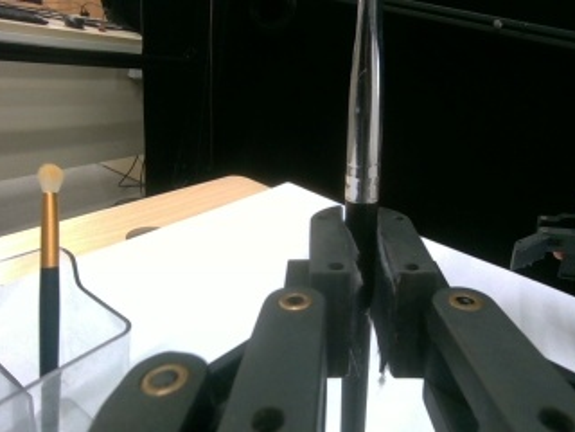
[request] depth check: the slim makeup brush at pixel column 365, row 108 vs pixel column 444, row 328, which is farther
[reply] The farther one is the slim makeup brush at pixel column 365, row 108.
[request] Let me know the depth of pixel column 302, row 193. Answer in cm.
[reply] That's 60.1 cm.
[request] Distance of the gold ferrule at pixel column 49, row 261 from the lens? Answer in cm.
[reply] It's about 18.7 cm away.
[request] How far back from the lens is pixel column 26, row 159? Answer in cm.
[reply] 139.9 cm, roughly.
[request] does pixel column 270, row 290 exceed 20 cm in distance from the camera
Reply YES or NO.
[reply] YES.
